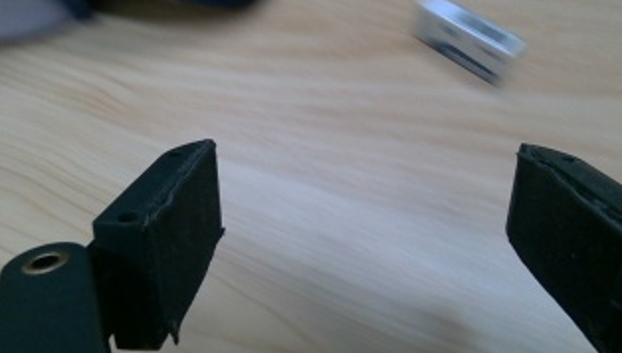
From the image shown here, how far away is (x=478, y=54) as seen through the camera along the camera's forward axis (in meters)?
0.160

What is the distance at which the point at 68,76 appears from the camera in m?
0.176

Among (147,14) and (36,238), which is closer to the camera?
(36,238)

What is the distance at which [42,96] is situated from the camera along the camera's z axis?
0.171 m

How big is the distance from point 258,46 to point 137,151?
65mm

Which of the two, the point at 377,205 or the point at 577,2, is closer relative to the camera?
the point at 377,205

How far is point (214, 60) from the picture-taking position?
17.7 centimetres

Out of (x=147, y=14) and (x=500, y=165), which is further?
(x=147, y=14)

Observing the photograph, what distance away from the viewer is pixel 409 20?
184 millimetres

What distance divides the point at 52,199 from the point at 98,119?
3.4 centimetres

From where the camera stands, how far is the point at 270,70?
17.2 centimetres

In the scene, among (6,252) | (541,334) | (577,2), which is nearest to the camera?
(541,334)

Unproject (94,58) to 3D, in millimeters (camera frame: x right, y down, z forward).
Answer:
(-90, -49, 180)

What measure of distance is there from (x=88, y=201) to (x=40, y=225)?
15mm

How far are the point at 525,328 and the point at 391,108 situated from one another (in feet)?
0.277

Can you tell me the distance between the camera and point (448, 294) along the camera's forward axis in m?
0.124

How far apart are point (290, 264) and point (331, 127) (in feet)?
0.173

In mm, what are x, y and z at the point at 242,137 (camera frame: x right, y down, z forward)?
(-24, -14, 156)

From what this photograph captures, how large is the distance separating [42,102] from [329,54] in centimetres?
11.4

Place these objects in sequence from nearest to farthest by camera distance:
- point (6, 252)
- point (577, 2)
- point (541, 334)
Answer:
point (541, 334), point (6, 252), point (577, 2)

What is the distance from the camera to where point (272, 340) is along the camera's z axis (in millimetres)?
121

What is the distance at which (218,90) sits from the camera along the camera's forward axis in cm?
16.8

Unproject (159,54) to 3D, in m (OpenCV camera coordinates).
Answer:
(-0.063, -0.051, 0.180)
